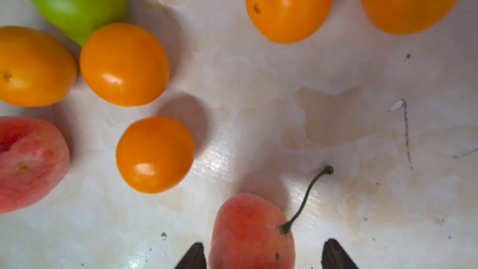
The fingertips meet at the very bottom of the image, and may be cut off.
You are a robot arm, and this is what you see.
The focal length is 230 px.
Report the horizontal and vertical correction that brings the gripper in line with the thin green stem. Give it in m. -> Right by 0.011 meters, up by 0.001 meters
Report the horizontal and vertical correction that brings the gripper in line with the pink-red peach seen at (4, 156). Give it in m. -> Left by 0.109 meters, up by 0.031 meters
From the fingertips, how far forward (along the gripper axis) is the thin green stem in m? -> 0.011 meters
